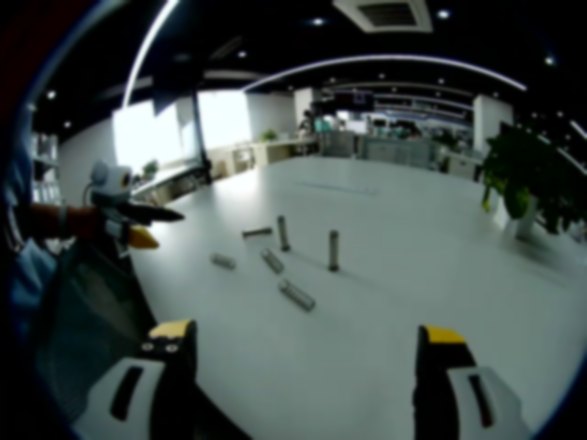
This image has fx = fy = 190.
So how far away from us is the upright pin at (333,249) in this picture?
About 25.5 cm
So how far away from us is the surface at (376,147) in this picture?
About 106.2 cm
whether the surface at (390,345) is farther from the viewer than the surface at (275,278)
No
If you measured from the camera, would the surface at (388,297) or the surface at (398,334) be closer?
The surface at (398,334)
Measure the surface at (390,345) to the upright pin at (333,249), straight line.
About 14.1 cm
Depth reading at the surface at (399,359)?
About 14.4 cm
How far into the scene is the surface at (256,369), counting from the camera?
About 15.1 cm
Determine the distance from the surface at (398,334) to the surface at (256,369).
About 15.1 cm
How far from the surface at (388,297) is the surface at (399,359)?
About 8.7 cm
